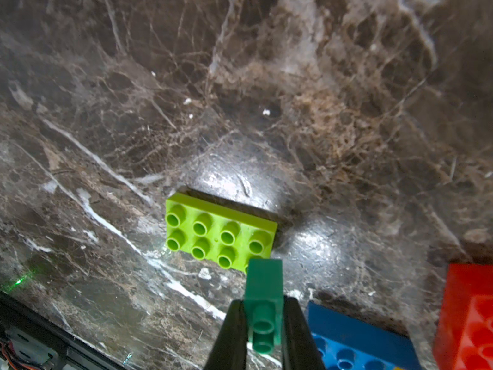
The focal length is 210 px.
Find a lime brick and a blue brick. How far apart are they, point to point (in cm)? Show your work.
Lime brick: at (222, 235), depth: about 11.5 cm
Blue brick: at (350, 342), depth: about 12.0 cm
Offset across the image: about 9.2 cm
Depth offset = 12.0 - 11.5 = 0.5 cm
Total distance = sqrt(offset across the image^2 + depth offset^2) = sqrt(9.2^2 + 0.5^2) = 9.2 cm
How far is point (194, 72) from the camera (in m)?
0.100
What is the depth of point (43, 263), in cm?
19.3
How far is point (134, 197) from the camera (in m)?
0.137
